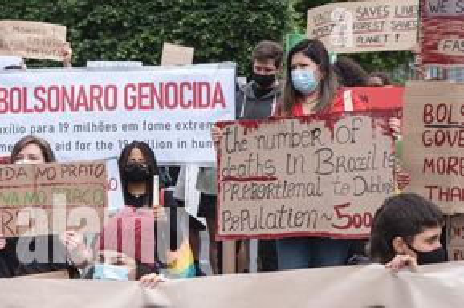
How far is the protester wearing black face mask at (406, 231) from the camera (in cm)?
547.7
